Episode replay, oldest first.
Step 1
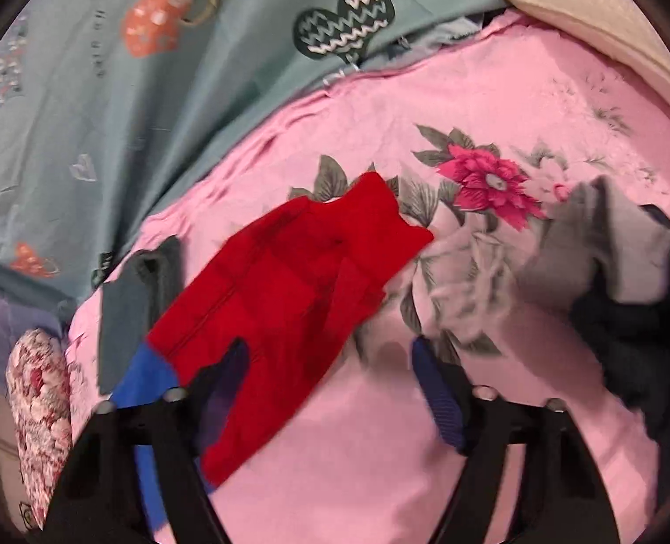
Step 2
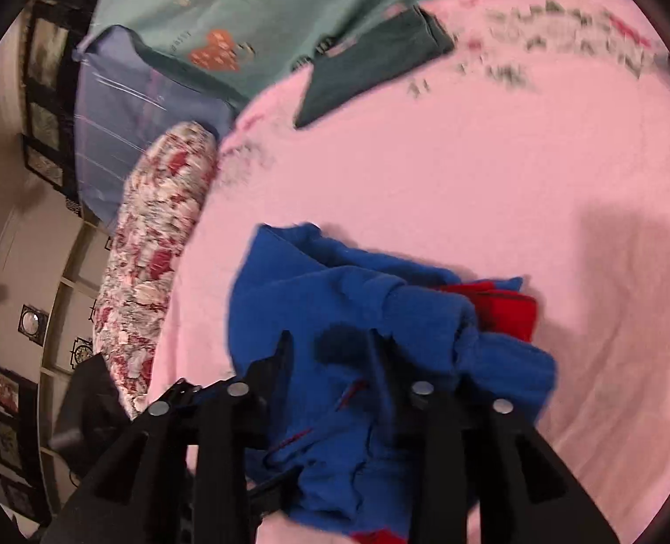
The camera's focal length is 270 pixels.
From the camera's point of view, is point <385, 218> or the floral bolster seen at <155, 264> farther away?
floral bolster seen at <155, 264>

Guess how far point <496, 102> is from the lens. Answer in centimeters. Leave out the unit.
16.9

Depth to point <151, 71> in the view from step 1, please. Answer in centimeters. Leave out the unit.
19.2

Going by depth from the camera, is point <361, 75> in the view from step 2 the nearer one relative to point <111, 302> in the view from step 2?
yes

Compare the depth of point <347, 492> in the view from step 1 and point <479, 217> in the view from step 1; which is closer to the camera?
point <347, 492> in the view from step 1

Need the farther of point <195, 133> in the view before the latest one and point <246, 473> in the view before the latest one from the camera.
point <195, 133> in the view before the latest one

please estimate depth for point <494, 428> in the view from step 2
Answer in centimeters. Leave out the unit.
5.4

